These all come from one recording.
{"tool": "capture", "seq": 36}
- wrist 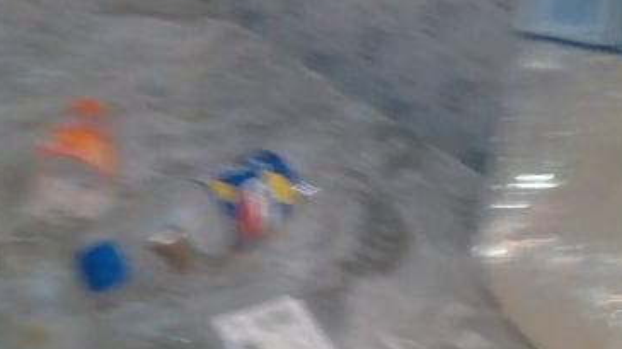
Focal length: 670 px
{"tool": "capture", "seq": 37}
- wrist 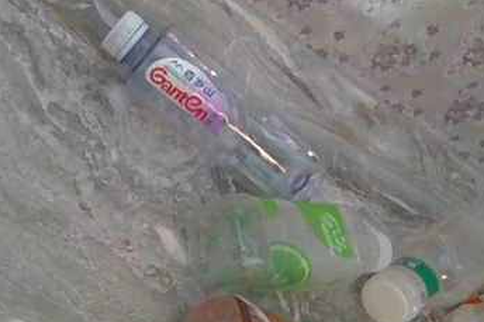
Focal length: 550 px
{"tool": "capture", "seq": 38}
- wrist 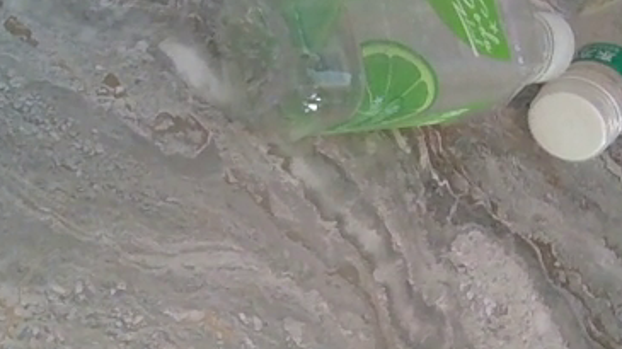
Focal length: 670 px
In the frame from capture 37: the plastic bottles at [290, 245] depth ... 34.0 cm
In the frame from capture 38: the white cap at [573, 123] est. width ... 3.9 cm
